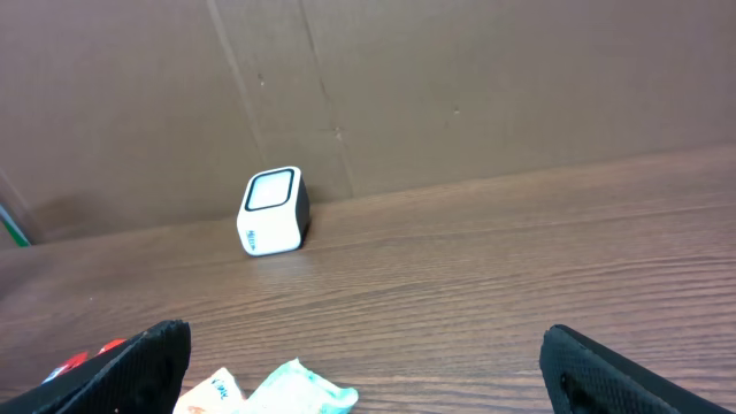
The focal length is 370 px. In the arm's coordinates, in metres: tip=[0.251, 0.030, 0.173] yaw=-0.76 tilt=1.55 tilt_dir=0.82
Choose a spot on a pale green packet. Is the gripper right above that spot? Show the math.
Pale green packet: pixel (294, 391)
Going straight down, the gripper lands: below the picture
Gap right in the picture ≈ -0.093 m
Gap up in the picture ≈ 0.120 m
Picture right, in the arm's axes = (cos(yaw), sin(yaw)) = (cos(-0.76), sin(-0.76)) = (0.725, -0.689)
Picture up, in the arm's axes = (-sin(yaw), cos(yaw)) = (0.689, 0.725)
Move = gap right × picture right + gap up × picture up = -0.093 × (0.725, -0.689) + 0.120 × (0.689, 0.725) = (0.015, 0.151) m
Target = tip + move = (0.251, 0.030) + (0.015, 0.151) = (0.266, 0.181) m
Length of the move = √(0.015² + 0.151²) = 0.152 m
Lined up (within 0.02 m)? 0.152 ≥ 0.02, so no
